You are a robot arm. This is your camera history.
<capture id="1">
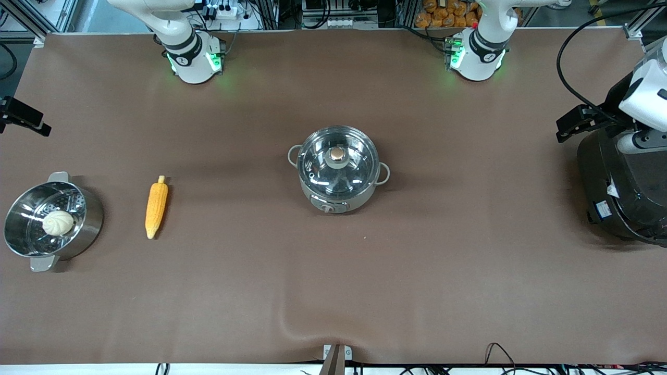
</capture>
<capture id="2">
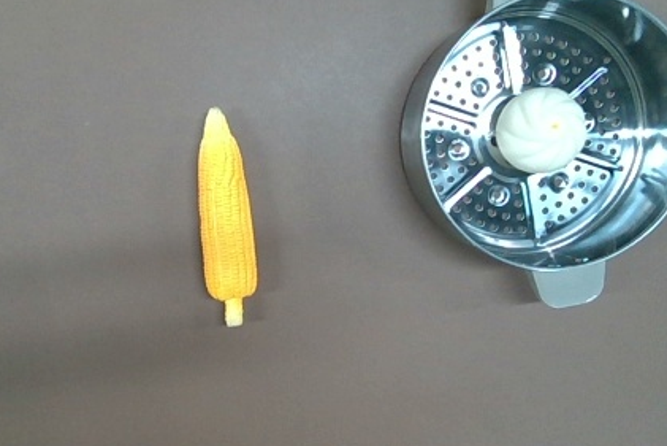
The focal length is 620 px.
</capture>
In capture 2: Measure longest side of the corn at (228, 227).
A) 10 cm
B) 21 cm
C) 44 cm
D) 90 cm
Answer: B)
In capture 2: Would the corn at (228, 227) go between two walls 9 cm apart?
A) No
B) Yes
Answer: B)
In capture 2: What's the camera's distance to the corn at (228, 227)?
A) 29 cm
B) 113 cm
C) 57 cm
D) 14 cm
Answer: C)
